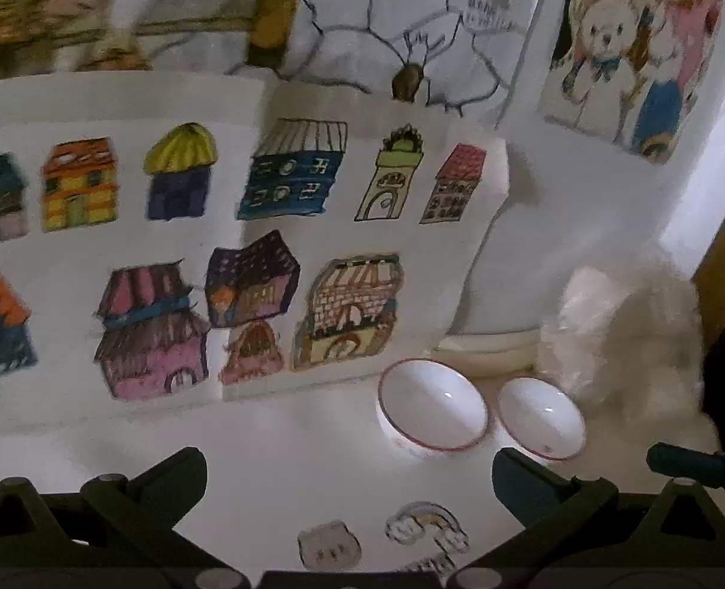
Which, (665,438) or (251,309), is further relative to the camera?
(665,438)

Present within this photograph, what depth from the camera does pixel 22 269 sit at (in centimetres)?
18.9

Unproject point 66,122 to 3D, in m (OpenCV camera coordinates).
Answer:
(-0.135, -0.085, 0.162)

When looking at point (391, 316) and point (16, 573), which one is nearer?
point (16, 573)

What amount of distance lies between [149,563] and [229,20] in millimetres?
208

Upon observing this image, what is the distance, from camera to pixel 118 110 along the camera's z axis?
17.3cm

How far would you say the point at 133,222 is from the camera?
21.0cm

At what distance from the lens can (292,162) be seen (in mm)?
234

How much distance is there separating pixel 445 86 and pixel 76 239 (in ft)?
0.735

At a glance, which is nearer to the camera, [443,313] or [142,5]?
[142,5]

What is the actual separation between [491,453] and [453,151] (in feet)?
0.761

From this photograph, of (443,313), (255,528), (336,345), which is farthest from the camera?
(443,313)

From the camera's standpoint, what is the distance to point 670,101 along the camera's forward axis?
336mm

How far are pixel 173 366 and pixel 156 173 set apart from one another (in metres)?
0.139

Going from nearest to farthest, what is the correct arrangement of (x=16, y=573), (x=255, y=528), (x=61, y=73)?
(x=16, y=573) < (x=61, y=73) < (x=255, y=528)

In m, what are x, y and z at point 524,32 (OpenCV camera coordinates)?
(0.103, -0.171, 0.237)

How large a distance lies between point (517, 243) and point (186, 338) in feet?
0.895

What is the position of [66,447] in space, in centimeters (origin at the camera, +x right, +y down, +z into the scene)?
(-20.1, 9.8, 24.0)

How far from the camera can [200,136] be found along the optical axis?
0.200m

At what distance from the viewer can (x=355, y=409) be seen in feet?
1.107

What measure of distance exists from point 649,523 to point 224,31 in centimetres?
23.1

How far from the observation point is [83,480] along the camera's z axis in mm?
226

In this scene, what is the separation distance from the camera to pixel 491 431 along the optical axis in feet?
1.150
